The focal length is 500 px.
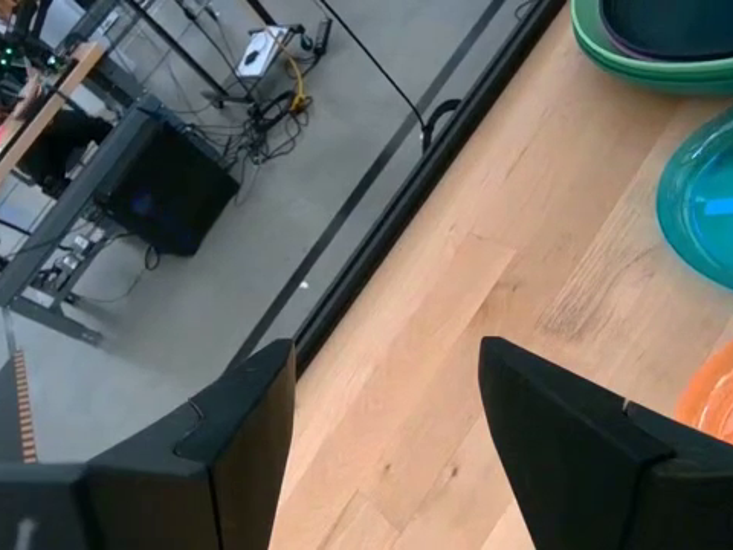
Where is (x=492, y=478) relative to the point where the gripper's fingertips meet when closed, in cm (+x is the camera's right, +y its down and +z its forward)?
(7.6, 10.9, 20.7)

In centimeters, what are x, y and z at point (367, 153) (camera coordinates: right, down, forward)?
(-0.1, -56.2, 230.1)

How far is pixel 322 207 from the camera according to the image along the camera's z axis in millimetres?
2272

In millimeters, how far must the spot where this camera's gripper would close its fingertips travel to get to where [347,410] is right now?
310

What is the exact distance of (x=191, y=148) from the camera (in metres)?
2.50

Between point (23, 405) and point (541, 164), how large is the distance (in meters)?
3.43

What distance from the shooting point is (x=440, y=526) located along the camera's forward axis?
31.9 cm

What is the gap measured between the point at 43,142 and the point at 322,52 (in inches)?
66.99

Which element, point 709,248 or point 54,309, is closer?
point 709,248

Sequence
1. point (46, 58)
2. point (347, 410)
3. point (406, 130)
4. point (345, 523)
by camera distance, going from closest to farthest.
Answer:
point (345, 523) < point (347, 410) < point (406, 130) < point (46, 58)

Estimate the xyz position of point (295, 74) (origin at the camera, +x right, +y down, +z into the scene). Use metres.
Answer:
(-0.446, -1.248, 3.058)

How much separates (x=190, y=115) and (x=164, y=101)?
0.790 feet

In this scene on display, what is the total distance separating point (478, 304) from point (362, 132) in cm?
215.4

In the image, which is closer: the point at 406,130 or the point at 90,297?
the point at 406,130

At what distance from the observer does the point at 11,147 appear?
2203mm

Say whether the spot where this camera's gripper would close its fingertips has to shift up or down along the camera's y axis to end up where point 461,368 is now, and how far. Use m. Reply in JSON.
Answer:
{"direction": "down", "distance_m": 0.049}

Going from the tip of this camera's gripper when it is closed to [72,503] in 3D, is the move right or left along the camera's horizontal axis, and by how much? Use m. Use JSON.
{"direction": "left", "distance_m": 0.025}

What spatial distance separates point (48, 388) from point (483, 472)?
10.712ft

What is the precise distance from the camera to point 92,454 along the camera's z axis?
2.27m

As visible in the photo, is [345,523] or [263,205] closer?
[345,523]

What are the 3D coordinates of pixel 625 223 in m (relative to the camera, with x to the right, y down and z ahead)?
(0.181, -0.036, 0.357)

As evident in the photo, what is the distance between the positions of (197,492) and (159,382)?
8.072 ft

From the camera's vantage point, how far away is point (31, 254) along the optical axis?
2.48 m

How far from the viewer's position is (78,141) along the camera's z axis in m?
2.66

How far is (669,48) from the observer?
36.0 cm

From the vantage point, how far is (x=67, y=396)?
8.787 feet

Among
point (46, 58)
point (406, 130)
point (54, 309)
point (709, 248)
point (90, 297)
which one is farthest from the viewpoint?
point (90, 297)
